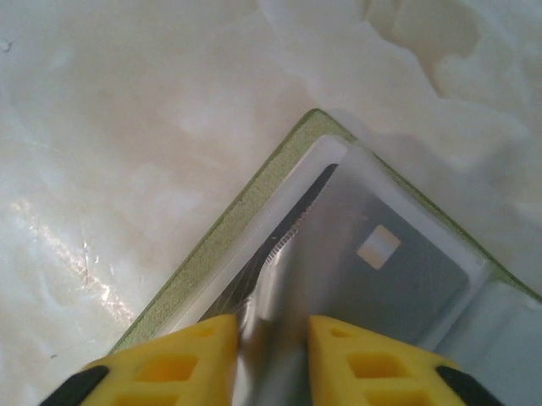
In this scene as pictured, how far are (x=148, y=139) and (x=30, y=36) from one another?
0.046m

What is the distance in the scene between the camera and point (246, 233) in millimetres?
102

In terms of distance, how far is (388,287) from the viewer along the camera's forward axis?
98 mm

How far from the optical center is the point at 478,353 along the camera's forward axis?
0.107m

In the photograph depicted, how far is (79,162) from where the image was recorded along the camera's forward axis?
0.099m

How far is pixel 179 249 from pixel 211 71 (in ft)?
0.181

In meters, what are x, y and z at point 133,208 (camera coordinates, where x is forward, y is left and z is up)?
(0.100, 0.041, -0.001)

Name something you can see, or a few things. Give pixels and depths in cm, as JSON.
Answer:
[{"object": "olive-green card holder", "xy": [246, 212], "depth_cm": 10.2}, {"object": "silver-grey credit card", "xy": [381, 263], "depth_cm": 9.8}]

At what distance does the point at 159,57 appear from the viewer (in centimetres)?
10.0

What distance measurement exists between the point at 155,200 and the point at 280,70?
0.055 meters

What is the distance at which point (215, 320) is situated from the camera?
0.085 meters

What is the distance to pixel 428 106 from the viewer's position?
10.6cm

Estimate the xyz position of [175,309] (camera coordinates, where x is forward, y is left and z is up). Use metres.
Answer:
(0.101, 0.029, -0.031)

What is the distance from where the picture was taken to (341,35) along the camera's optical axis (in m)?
0.104

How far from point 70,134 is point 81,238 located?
3.1 centimetres
